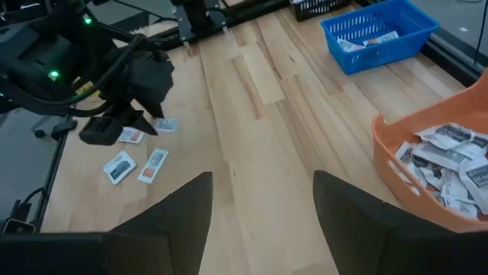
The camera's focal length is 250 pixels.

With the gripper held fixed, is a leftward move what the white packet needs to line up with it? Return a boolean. false
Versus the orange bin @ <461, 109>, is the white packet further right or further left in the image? left
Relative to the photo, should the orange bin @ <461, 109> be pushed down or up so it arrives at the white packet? down
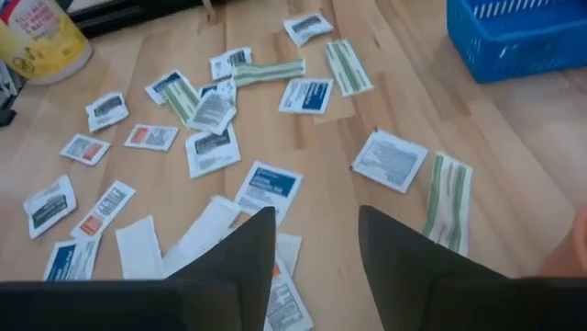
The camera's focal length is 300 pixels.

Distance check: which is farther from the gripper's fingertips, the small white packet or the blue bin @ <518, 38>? the small white packet
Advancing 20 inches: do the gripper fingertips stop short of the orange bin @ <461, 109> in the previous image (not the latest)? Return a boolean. false
